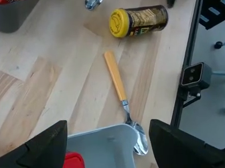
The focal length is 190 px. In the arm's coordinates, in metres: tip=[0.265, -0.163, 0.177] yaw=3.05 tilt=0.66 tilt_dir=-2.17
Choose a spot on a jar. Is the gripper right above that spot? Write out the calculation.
Jar: pixel (138, 20)
Going straight down, the gripper lands at: (56, 132)
Gap right in the picture ≈ 0.128 m
Gap up in the picture ≈ 0.194 m
Picture right, in the arm's axes = (cos(yaw), sin(yaw)) = (cos(3.05), sin(3.05)) = (-0.996, 0.091)
Picture up, in the arm's axes = (-sin(yaw), cos(yaw)) = (-0.091, -0.996)
Move = gap right × picture right + gap up × picture up = 0.128 × (-0.996, 0.091) + 0.194 × (-0.091, -0.996) = (-0.145, -0.182) m
New position = tip + move = (0.265, -0.163) + (-0.145, -0.182) = (0.120, -0.345) m
Length of the move = √((-0.145)² + (-0.182)²) = 0.233 m
Lined up (within 0.02 m)? 0.233 ≥ 0.02, so no
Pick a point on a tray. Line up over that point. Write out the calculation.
Tray: pixel (108, 147)
Going straight down, the gripper lands at: (56, 132)
Gap right in the picture ≈ 0.084 m
Gap up in the picture ≈ -0.024 m
Picture right, in the arm's axes = (cos(yaw), sin(yaw)) = (cos(3.05), sin(3.05)) = (-0.996, 0.091)
Picture up, in the arm's axes = (-sin(yaw), cos(yaw)) = (-0.091, -0.996)
Move = gap right × picture right + gap up × picture up = 0.084 × (-0.996, 0.091) + (-0.024) × (-0.091, -0.996) = (-0.081, 0.032) m
New position = tip + move = (0.265, -0.163) + (-0.081, 0.032) = (0.184, -0.131) m
Length of the move = √((-0.081)² + 0.032²) = 0.087 m
Lined up already (within 0.02 m)? 0.087 ≥ 0.02, so no
